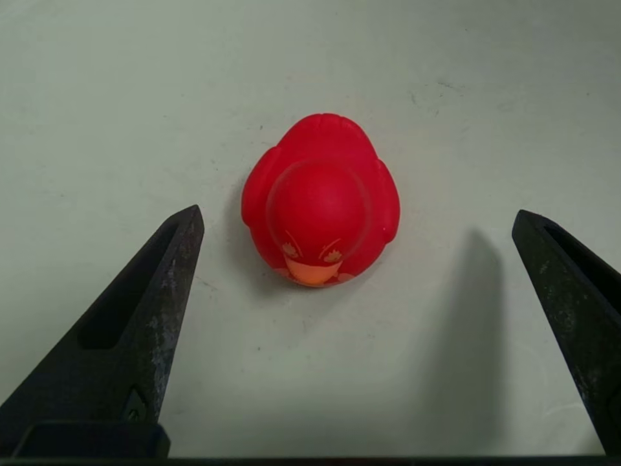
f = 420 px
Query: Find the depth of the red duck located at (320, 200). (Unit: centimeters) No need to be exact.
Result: 10
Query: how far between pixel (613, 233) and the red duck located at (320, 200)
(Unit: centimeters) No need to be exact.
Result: 11
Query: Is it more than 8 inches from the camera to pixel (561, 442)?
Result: nope
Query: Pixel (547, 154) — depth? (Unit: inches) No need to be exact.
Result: 6
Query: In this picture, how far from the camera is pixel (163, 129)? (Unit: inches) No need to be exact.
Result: 6
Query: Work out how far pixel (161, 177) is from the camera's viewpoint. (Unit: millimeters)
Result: 144
